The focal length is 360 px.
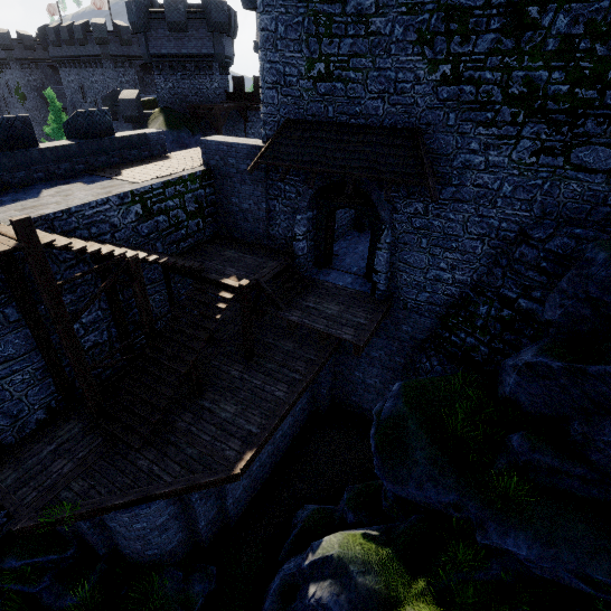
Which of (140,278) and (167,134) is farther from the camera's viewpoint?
(167,134)

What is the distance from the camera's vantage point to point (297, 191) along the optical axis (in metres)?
12.8

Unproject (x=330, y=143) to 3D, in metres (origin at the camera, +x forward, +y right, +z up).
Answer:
(11.03, 0.76, 5.02)

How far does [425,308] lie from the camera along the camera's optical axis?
12.6 metres

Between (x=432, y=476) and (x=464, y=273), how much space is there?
595 cm

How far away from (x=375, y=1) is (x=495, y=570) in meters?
13.8

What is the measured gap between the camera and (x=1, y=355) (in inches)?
357

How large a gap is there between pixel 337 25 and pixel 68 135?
1062 centimetres

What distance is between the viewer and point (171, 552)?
10658 mm

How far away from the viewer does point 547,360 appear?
8.32m

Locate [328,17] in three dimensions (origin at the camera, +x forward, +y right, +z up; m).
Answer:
(9.73, 0.62, 7.96)

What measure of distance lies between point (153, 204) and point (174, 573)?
11.5 m

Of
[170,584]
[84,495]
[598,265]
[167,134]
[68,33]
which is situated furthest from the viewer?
[68,33]

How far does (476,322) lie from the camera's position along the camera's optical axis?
11.3m

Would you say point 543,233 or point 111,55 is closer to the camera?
point 543,233

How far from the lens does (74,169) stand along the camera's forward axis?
1254cm

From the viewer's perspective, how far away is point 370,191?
37.4 ft

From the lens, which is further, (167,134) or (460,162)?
(167,134)

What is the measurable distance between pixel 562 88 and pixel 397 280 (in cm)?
640

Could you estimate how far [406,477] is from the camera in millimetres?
9459

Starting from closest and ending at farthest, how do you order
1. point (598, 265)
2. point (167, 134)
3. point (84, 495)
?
1. point (598, 265)
2. point (84, 495)
3. point (167, 134)

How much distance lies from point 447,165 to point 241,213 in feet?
25.5

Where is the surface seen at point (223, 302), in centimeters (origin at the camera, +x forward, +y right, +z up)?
(1160, -271, 11)
